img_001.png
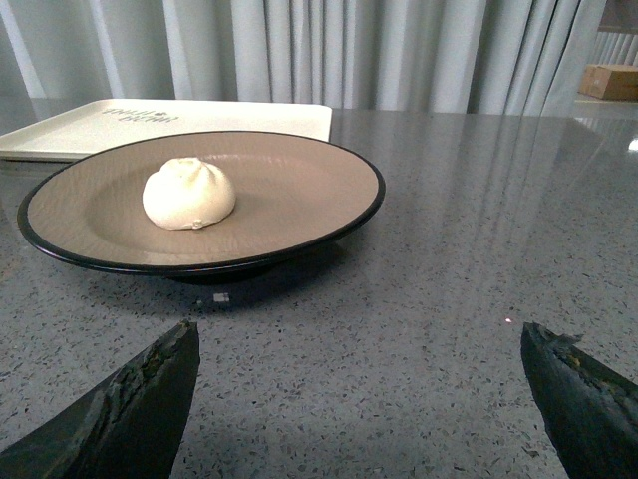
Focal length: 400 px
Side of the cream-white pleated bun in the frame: left.
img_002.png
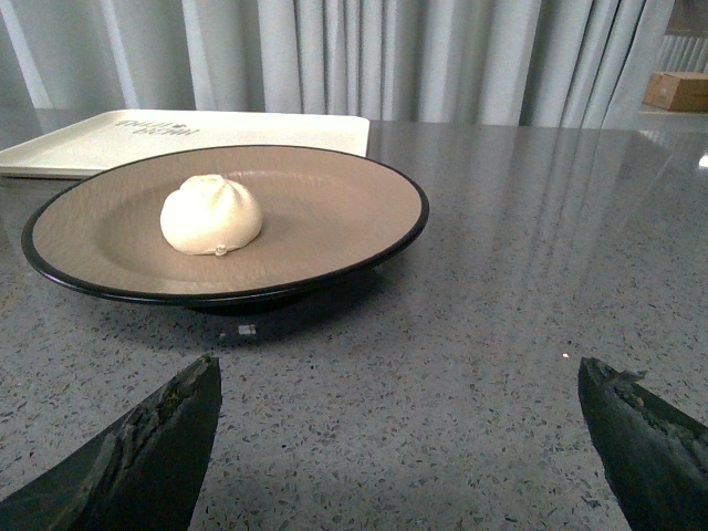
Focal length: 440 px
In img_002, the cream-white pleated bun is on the left.
